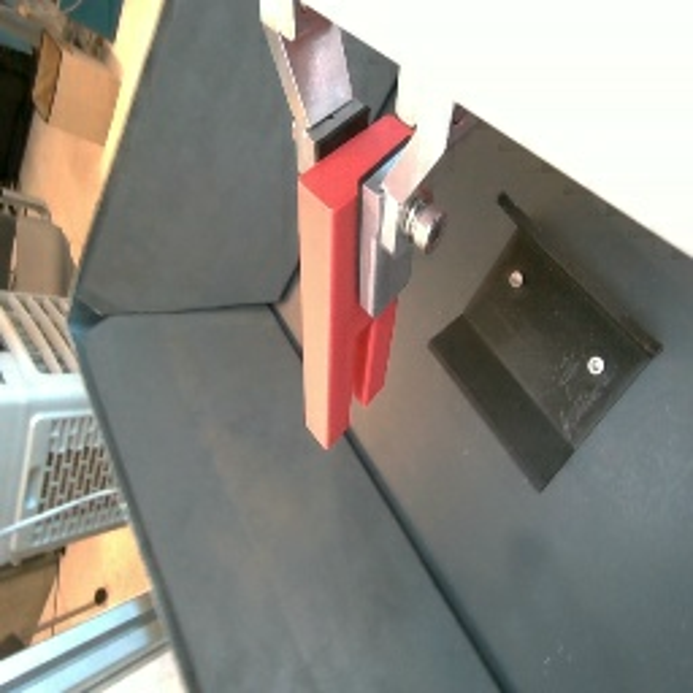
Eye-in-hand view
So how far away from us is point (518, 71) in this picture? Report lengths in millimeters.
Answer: ~70 millimeters
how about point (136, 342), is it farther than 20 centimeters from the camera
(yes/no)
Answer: yes
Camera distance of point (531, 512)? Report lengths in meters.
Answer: ~0.339 meters
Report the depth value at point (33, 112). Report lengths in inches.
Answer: ~110.4 inches
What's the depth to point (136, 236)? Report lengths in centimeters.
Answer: ~47.2 centimeters
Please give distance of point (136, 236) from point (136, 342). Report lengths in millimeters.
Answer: ~91 millimeters
